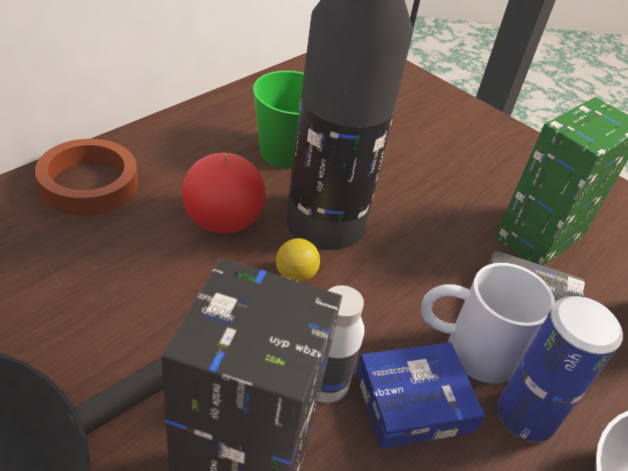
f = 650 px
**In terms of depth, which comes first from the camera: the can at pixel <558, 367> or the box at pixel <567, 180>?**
can

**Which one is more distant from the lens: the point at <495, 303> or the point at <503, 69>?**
point at <503, 69>

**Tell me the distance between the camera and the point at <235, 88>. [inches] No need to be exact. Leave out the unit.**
35

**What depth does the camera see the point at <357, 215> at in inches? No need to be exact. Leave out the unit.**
26

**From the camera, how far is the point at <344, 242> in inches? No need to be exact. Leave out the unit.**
27

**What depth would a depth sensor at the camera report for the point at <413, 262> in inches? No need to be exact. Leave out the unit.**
27

